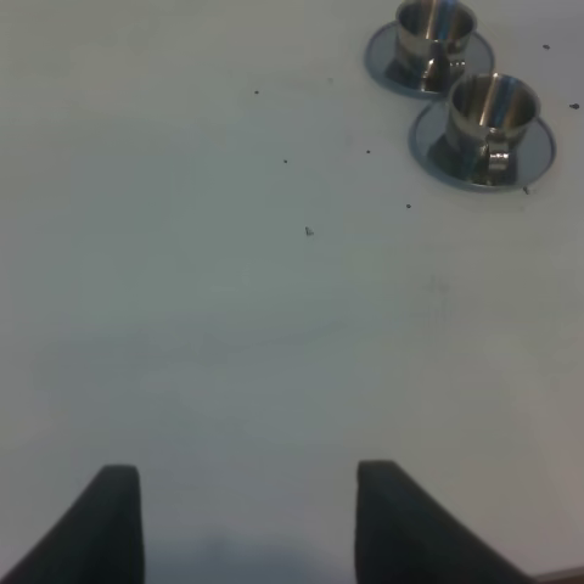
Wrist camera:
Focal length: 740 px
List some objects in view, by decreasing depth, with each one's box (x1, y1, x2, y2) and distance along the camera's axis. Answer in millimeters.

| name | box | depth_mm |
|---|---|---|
| metal saucer | [365, 22, 495, 99] | 614 |
| metal cup | [395, 0, 477, 91] | 596 |
| metal cup | [445, 73, 540, 184] | 537 |
| metal saucer | [409, 102, 556, 191] | 533 |

